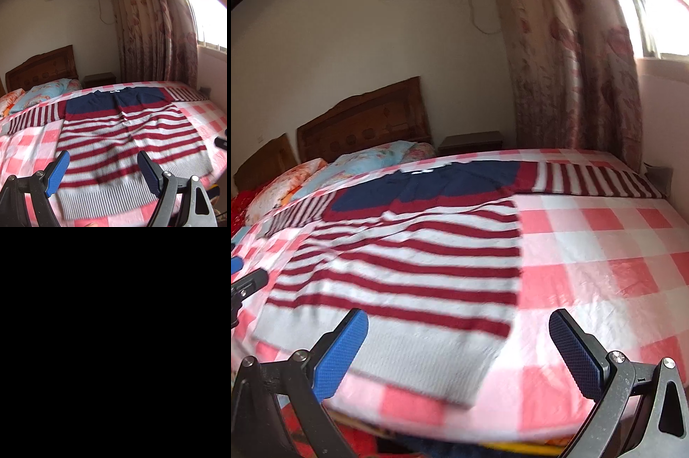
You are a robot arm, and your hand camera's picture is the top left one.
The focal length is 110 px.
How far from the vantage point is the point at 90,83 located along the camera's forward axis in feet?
4.95

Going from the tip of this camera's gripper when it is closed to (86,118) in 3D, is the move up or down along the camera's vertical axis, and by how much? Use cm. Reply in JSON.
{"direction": "up", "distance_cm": 3.1}

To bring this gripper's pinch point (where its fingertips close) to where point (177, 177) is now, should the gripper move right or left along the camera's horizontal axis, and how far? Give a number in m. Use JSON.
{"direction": "right", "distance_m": 0.065}

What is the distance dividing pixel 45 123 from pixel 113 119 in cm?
25.2

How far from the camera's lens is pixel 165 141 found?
9.33 inches

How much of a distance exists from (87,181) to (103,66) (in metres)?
1.83

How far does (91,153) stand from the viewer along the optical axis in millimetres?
217

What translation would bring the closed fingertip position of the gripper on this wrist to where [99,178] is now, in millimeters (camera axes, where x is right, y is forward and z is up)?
(-12, 45, -76)

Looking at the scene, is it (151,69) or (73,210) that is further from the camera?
(151,69)

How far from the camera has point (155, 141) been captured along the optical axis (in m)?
0.23

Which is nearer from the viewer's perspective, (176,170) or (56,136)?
(176,170)

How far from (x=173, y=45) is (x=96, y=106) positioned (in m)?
0.68

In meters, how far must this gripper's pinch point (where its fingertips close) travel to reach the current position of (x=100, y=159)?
0.09

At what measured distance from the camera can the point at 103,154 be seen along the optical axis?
209 millimetres

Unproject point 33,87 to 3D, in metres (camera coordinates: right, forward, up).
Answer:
(-1.012, 1.087, 0.358)

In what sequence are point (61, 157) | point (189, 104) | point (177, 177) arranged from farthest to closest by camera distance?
1. point (189, 104)
2. point (61, 157)
3. point (177, 177)

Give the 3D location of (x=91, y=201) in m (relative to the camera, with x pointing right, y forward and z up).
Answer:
(-0.033, 0.135, -0.149)

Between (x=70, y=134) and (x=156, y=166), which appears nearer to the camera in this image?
(x=156, y=166)

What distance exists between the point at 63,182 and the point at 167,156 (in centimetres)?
22.5

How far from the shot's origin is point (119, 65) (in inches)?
69.53

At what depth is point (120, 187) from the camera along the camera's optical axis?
15.4cm

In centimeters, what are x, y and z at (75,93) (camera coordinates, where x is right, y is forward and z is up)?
(-19.9, 53.7, 10.6)

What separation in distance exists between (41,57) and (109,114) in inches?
70.45

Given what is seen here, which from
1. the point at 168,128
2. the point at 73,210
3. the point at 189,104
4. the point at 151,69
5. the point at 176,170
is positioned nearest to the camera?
the point at 73,210

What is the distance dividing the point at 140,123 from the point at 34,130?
35.9 centimetres

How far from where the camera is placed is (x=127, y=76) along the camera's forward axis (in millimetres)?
1477

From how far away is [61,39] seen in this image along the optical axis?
130.9 cm
